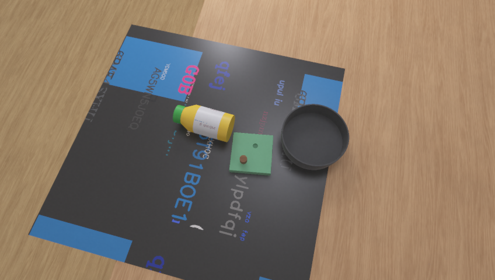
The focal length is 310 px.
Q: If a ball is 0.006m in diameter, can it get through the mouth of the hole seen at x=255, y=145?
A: yes
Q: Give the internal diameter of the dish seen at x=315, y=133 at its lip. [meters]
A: 0.103
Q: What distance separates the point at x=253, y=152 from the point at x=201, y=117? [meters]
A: 0.101
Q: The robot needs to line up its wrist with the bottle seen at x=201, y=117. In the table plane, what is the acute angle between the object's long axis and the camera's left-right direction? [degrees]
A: 17
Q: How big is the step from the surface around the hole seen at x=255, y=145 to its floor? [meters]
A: 0.004
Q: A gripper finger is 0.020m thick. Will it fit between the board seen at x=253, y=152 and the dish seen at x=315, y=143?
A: no
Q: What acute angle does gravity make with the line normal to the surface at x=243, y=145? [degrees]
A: 0
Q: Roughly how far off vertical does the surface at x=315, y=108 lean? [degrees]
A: 4
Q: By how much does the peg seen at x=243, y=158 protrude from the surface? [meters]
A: 0.010
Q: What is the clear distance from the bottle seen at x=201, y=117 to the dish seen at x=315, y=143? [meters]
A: 0.080
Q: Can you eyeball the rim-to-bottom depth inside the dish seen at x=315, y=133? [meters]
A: 0.025
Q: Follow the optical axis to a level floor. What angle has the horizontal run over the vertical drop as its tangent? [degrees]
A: 21
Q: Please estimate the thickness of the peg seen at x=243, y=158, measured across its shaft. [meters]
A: 0.012
